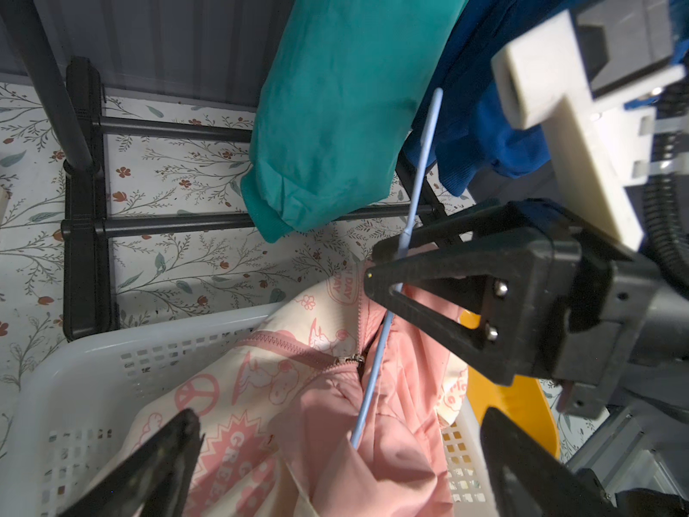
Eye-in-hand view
Q1. Can you tell how far the spot at pixel column 288, row 150 is from the camera?
A1. 0.201 metres

Q2. Can you tell how far the spot at pixel column 288, row 166 is from the camera?
A2. 0.210 metres

Q3. Can you tell how far the spot at pixel column 402, row 264 is from the camera?
A3. 0.143 metres

Q4. Can you tell how far the spot at pixel column 375, row 128 is from the camera?
A4. 0.177 metres

Q5. Can you tell how far the spot at pixel column 345, row 477 is from the camera?
A5. 0.151 metres

Q6. Can you tell how far the spot at pixel column 459, row 404 is from the camera?
A6. 0.283 metres

Q7. the camera and the spot at pixel column 61, row 137 less than 0.2 metres apart? Return a boolean.
A7. false

